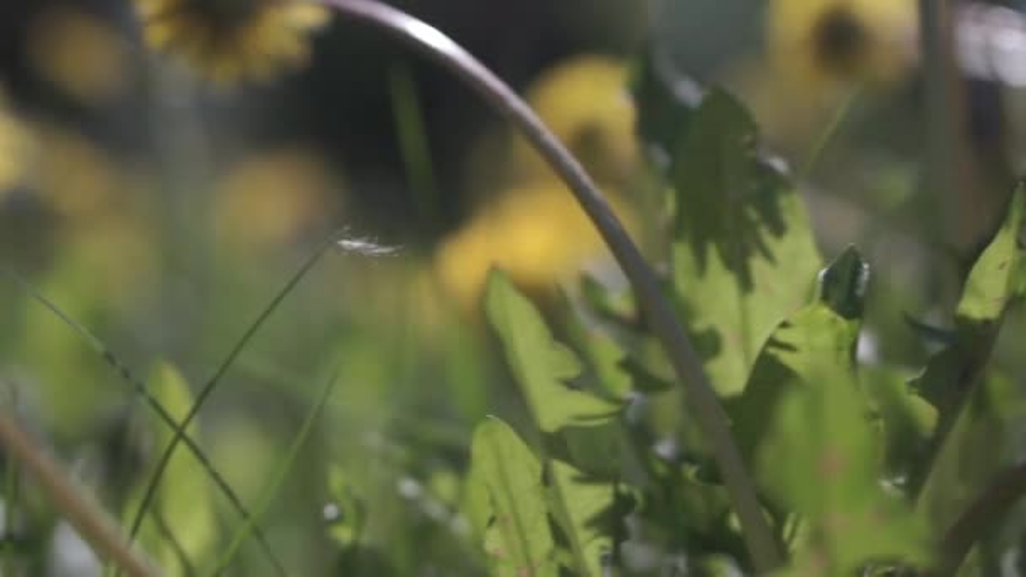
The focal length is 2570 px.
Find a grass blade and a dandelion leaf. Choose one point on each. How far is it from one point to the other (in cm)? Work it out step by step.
Grass blade: at (213, 385), depth ≈ 36.0 cm
Dandelion leaf: at (734, 238), depth ≈ 39.9 cm
Offset in the image plane ≈ 8.0 cm
Depth offset = 39.9 - 36.0 = 3.9 cm
Total distance = √(offset in the image plane² + depth offset²) = √(8.0² + 3.9²) = 8.9 cm
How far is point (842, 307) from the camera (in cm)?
34.7
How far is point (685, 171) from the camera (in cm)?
40.1
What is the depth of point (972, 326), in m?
0.349
